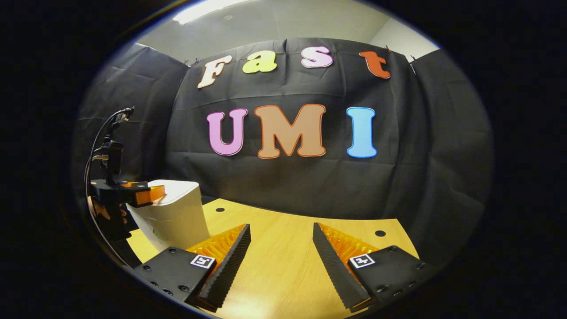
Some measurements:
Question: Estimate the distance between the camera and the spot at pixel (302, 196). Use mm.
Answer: 773 millimeters

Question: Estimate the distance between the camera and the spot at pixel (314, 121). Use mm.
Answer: 678 millimeters

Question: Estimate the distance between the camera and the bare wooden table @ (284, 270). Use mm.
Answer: 331 millimeters

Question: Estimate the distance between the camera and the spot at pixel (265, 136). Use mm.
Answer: 764 millimeters

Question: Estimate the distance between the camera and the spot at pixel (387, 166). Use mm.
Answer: 605 millimeters

